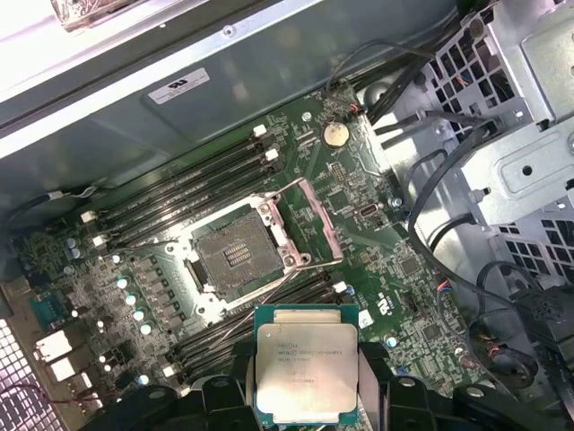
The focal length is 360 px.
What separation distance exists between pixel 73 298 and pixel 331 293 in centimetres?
21.1

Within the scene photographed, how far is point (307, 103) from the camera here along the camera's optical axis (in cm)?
29.0

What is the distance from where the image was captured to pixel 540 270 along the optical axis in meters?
0.275

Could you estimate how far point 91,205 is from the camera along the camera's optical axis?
0.287m

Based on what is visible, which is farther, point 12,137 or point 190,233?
point 190,233

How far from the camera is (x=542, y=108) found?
213 millimetres

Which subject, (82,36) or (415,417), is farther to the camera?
(82,36)

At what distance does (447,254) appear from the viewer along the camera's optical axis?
30.9cm

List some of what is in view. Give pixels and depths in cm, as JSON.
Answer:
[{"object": "empty socket", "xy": [239, 260], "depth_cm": 29.0}, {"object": "cpu", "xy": [305, 364], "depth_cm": 14.5}]

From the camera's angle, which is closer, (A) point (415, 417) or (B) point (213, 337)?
(A) point (415, 417)

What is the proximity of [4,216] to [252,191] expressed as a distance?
0.170 m

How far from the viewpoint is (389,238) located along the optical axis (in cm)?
29.4

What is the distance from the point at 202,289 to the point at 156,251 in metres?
0.049

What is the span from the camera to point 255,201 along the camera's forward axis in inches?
11.37

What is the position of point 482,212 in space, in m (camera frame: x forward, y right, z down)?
(0.212, 0.118, -0.005)

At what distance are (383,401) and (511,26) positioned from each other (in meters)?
0.227

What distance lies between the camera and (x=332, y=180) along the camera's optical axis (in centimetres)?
29.2

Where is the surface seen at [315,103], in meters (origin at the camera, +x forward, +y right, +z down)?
(0.290, 0.023, -0.095)
